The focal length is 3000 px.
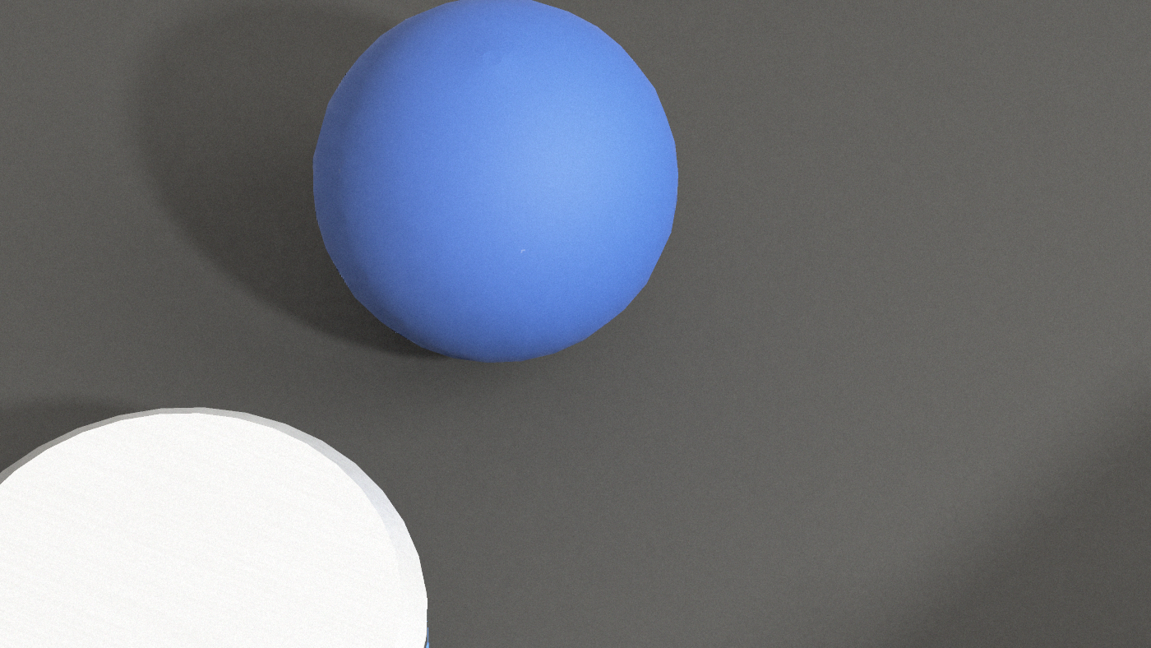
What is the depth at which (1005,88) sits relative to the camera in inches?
23.86

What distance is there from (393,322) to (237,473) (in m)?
0.05

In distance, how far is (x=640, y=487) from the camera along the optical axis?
54.9cm

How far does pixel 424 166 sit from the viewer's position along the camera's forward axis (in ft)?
1.70

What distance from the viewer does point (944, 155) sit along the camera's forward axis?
596 millimetres

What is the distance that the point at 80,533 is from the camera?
50.1 centimetres

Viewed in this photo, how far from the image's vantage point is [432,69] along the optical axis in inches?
20.56

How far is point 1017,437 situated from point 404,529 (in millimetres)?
122

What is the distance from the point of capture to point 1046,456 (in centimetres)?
55.3

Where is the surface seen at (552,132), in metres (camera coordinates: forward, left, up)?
(0.517, 0.004, 0.033)

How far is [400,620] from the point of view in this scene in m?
0.49

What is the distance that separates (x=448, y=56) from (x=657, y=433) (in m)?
0.08

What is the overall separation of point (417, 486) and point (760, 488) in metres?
0.06

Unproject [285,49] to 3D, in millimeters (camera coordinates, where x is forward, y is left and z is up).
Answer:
(612, 59, 56)

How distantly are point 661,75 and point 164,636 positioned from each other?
0.18 m

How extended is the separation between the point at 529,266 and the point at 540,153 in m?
0.02

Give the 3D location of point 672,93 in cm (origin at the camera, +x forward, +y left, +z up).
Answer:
(60.5, -2.0, 4.7)

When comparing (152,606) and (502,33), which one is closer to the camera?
(152,606)

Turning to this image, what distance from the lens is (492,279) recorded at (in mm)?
521

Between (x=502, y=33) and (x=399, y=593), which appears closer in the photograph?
(x=399, y=593)
